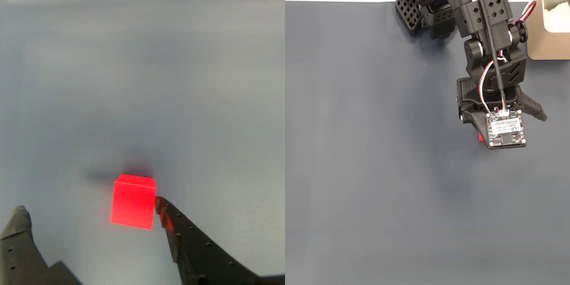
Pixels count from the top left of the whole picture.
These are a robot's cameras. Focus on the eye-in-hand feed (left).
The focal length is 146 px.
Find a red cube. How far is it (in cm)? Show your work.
Position in the image: (133, 202)
Endpoints: (112, 199), (154, 204)
Span in the image = sqrt((154 - 112)^2 + (204 - 199)^2) = 42 px
True span: about 3.2 cm
Depth = focal length * true span / span in the image = 146 * 3.2 / 42 = 11.1 cm
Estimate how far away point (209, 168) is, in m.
0.144
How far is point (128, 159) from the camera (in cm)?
14.8
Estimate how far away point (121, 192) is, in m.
0.113
